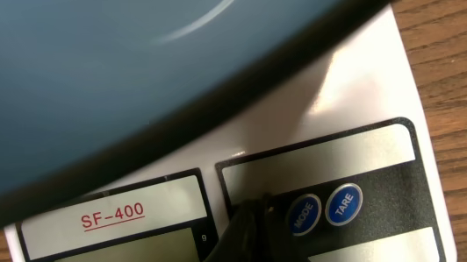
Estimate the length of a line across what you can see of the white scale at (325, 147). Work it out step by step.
Real size ≈ 15.0 cm
Edges: (7, 237), (428, 137)
Size in the image = √((428 - 7)² + (237 - 137)²) = 433 px
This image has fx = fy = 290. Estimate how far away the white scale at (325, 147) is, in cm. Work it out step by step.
Distance from the camera = focal length × real size / size in the image = 290 × 15.0 / 433 = 10.0 cm
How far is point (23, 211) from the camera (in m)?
0.10
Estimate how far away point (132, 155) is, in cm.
10.4
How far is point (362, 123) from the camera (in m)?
0.10
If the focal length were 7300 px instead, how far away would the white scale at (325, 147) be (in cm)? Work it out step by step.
Distance from the camera = focal length × real size / size in the image = 7300 × 15.0 / 433 = 252.9 cm
